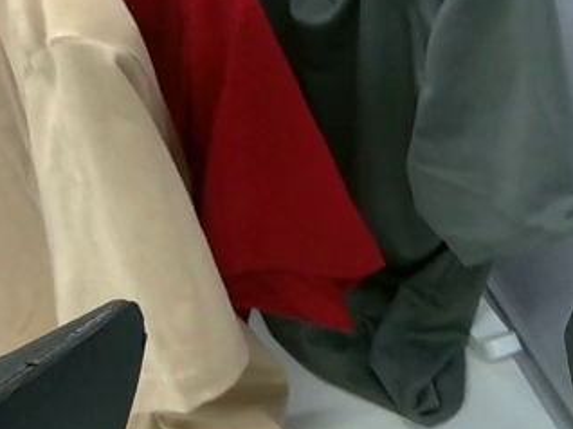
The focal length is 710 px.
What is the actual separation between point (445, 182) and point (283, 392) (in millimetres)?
190

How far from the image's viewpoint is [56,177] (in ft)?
1.15

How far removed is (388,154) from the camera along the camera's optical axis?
488 mm

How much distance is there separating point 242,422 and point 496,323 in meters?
0.23

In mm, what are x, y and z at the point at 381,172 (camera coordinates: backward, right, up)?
(-497, 67, 30)

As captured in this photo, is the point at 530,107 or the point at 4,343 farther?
the point at 4,343

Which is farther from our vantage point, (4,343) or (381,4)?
(4,343)

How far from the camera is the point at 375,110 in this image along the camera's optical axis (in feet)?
1.58

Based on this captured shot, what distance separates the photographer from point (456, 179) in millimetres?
435

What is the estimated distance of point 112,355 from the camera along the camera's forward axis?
0.14 metres

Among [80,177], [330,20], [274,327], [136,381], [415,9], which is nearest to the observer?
[136,381]

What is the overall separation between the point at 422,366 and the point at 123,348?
1.379 ft

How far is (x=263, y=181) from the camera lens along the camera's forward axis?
0.36 metres

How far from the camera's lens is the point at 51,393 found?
11.1 cm

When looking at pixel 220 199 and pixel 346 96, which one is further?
pixel 346 96

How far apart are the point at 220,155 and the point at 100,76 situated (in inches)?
2.76

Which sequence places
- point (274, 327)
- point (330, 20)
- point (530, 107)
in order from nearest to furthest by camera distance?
point (530, 107) < point (330, 20) < point (274, 327)

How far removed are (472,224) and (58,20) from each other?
0.26 meters

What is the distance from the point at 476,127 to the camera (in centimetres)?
41.4

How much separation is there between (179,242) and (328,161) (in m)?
0.09

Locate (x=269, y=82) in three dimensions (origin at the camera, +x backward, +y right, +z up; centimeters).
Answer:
(-34.6, -0.8, 6.4)

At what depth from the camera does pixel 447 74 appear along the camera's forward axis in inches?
16.35

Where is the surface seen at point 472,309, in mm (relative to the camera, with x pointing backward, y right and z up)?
(-543, 146, -74)
